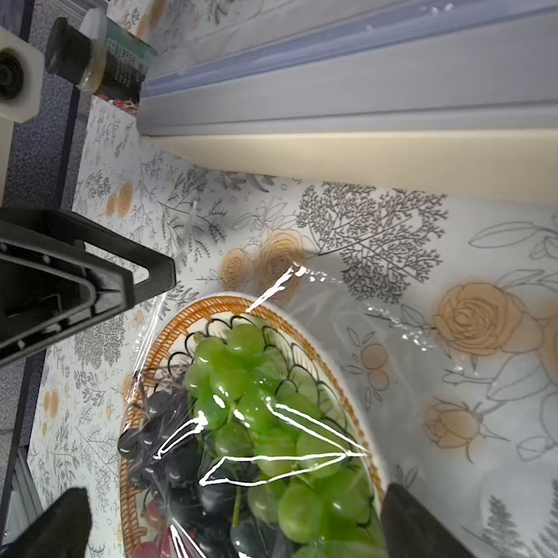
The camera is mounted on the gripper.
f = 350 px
vertical offset, wrist-cam image, gripper line to the dark spice bottle at (76, 56)
Give it in centimetres. Answer in JSON. Positive means down. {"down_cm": -13.1}
Measure the sideways offset of the dark spice bottle at (76, 56) from the jaws. Give it in centimetres. Answer in JSON. Positive means right. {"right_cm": -13.2}
Suppose you drive the end effector forward by 16 cm. Would you still come up short of the dark spice bottle at (76, 56)? Answer in JSON. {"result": true}
